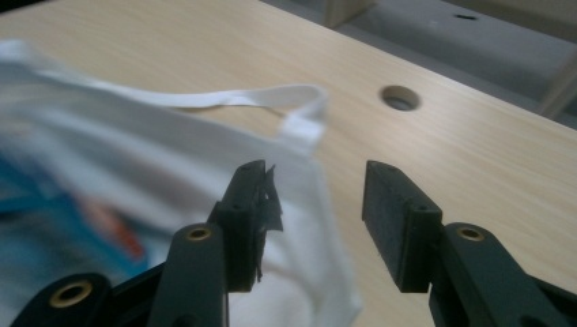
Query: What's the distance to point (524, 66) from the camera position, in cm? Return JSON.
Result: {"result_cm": 153.4}
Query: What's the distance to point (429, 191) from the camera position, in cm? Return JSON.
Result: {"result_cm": 26.9}
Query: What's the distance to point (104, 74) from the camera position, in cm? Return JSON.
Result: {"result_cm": 35.6}
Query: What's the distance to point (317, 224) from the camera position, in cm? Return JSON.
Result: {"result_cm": 24.2}
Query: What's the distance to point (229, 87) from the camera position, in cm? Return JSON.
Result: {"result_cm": 34.6}
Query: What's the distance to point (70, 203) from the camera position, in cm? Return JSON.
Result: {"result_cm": 24.8}
